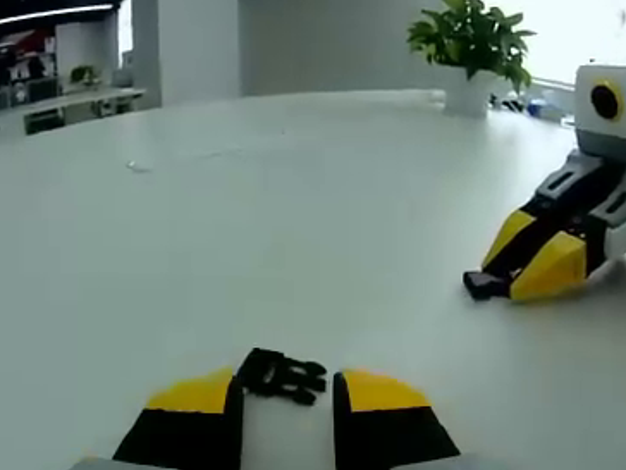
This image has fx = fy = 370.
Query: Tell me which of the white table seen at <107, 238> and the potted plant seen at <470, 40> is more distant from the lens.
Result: The potted plant.
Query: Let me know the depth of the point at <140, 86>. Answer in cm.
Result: Approximately 262.6 centimeters.
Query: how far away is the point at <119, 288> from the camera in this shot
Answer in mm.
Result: Approximately 176 millimeters.
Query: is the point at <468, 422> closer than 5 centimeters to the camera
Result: No.
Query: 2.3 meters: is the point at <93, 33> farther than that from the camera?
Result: Yes.
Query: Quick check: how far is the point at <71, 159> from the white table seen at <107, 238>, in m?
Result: Approximately 0.290 meters.
